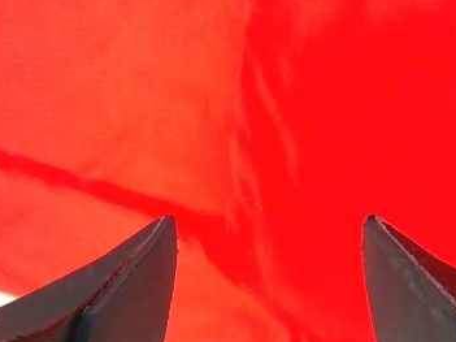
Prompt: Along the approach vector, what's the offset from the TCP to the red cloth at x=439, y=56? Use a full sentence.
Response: The approach-axis offset between the TCP and the red cloth is 0.093 m.

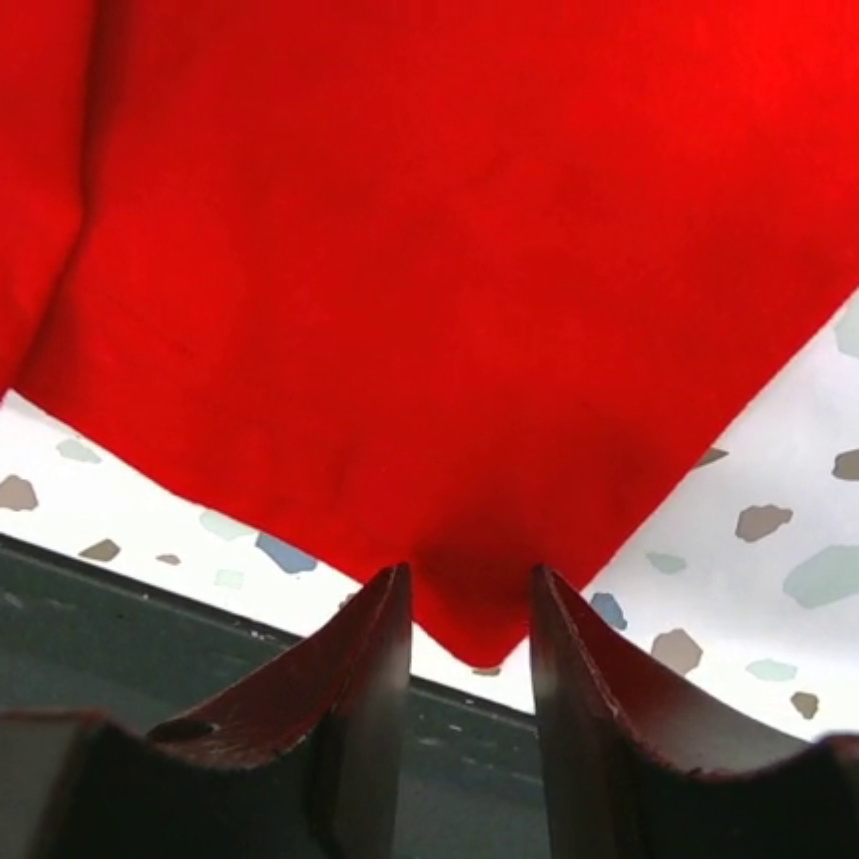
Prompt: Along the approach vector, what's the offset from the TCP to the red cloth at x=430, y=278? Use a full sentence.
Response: The approach-axis offset between the TCP and the red cloth at x=430, y=278 is 0.028 m.

